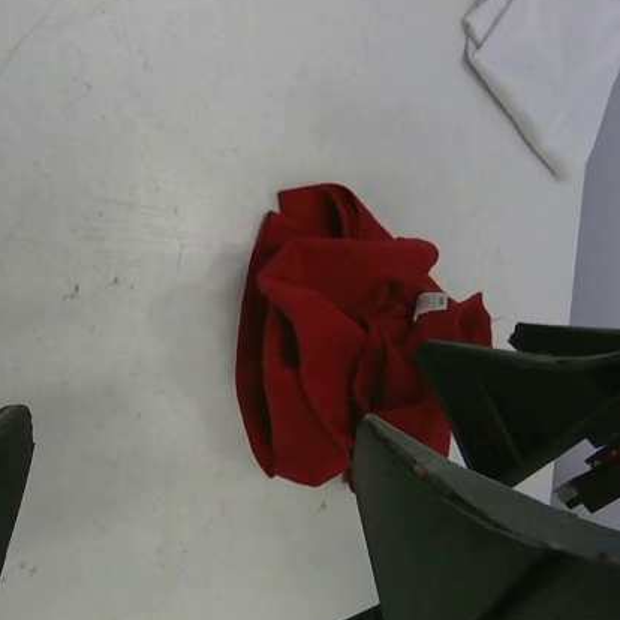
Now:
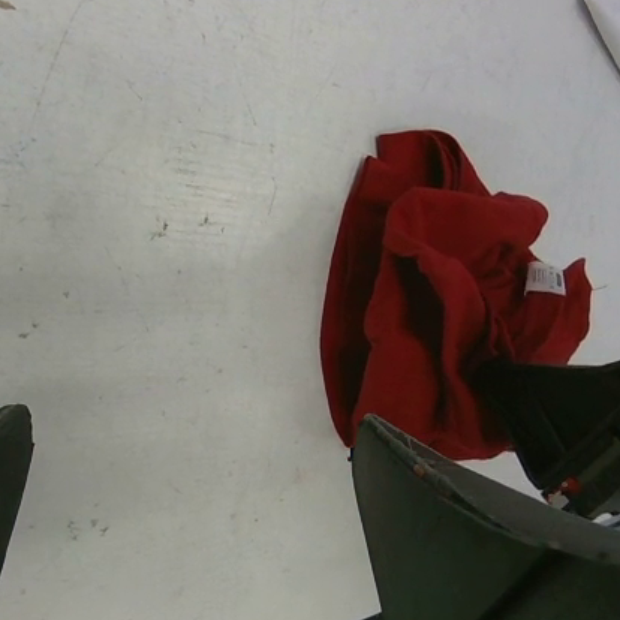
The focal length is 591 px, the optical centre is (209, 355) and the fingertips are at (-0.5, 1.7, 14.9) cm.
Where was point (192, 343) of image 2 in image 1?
[109, 392]
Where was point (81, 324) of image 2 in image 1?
[0, 382]
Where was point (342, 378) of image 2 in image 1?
[258, 413]
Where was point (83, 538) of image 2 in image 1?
[11, 579]
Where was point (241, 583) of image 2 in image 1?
[174, 612]
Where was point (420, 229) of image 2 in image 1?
[298, 276]
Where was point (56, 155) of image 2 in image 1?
out of view
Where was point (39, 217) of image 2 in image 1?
out of view
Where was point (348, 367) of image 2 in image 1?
[261, 403]
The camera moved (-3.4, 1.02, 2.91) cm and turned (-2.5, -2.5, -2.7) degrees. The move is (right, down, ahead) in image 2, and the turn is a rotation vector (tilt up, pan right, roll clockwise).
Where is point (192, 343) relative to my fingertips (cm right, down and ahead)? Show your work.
Match in image 1: (109, 392)
Lens distortion: small
Corrected for the turn = (109, 392) rotated by (2.5, 2.5, 2.7) degrees = (134, 362)
Parallax in x = 134 - 192 = -58 px
Pixels from centre = 134 - 209 = -75 px
Depth = (focal length * move right - pixels from centre * move ahead) / parallax = (591 * (-3.4) - (-75) * 2.91) / (-58) = (-2009.4 - (-218.25)) / (-58) = -1791.15 / (-58) = 30.9 cm
Right of the camera = (x - centre x) * depth / focal length = (192 - 209) * 30.9 / 591 = -0.9 cm
Down from the camera = (y - centre y) * depth / focal length = (343 - 355) * 30.9 / 591 = -0.6 cm
From the fingertips = (right, down, depth) - fingertips = (-0.9, -0.6, 30.9) - (-0.5, 1.7, 14.9) = (-0.4, -2.3, 16.0) cm
Between the fingers? no
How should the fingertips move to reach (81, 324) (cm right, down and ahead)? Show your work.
Match in image 1: (0, 382)
Lens distortion: small
Corrected for the turn = (0, 382) rotated by (2.5, 2.5, 2.7) degrees = (28, 347)
Parallax in x = 28 - 81 = -53 px
Pixels from centre = 28 - 209 = -181 px
Depth = (focal length * move right - pixels from centre * move ahead) / parallax = (591 * (-3.4) - (-181) * 2.91) / (-53) = (-2009.4 - (-526.71)) / (-53) = -1482.69 / (-53) = 28.0 cm
Right of the camera = (x - centre x) * depth / focal length = (81 - 209) * 28.0 / 591 = -6.1 cm
Down from the camera = (y - centre y) * depth / focal length = (324 - 355) * 28.0 / 591 = -1.5 cm
From the fingertips = (right, down, depth) - fingertips = (-6.1, -1.5, 28.0) - (-0.5, 1.7, 14.9) = (-5.6, -3.2, 13.1) cm
Between the fingers? no
